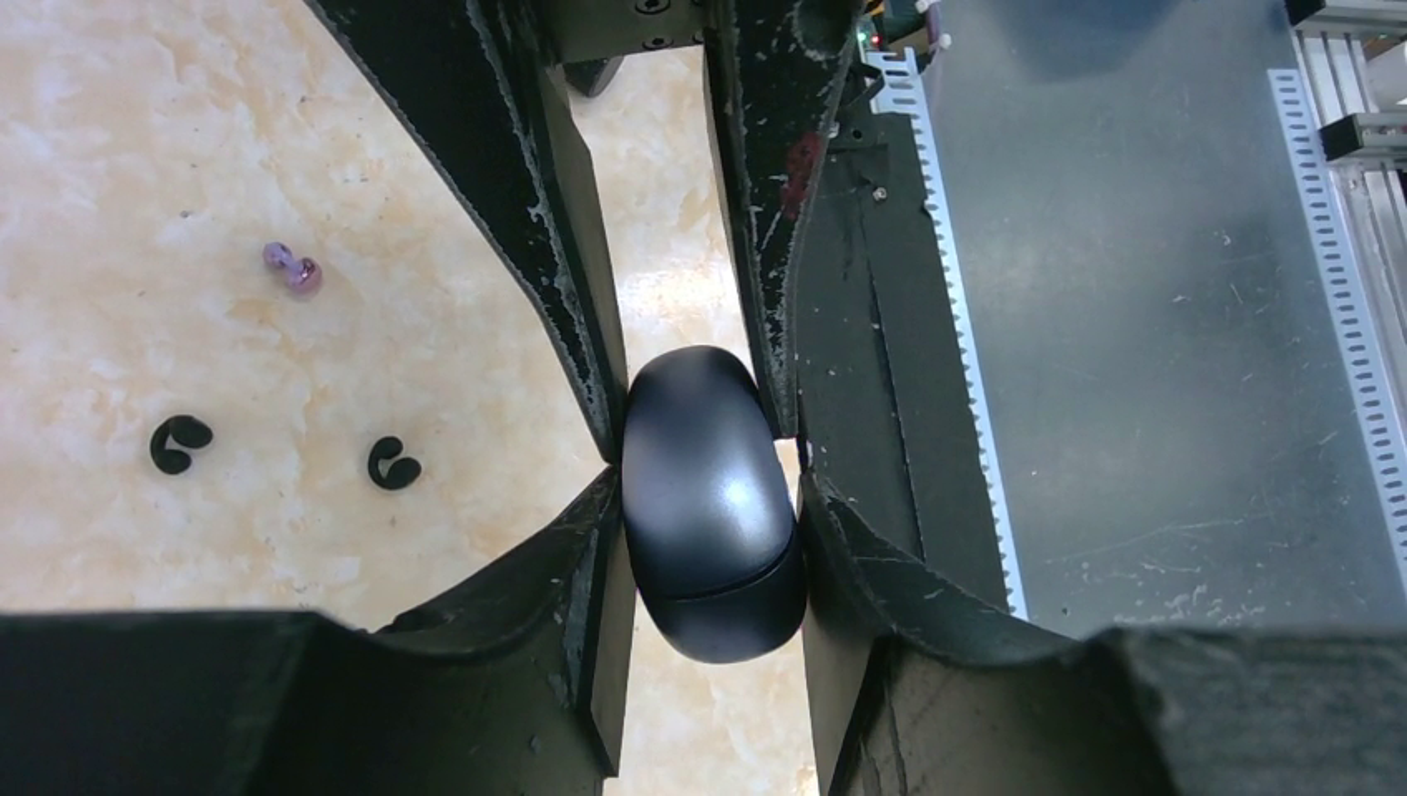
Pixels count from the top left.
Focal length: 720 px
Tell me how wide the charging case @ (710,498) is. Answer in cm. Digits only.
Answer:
2.6
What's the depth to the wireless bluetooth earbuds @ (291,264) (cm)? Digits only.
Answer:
34.3
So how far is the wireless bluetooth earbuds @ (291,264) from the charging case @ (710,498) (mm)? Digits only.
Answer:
322
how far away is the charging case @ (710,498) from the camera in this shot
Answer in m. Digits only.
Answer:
0.107
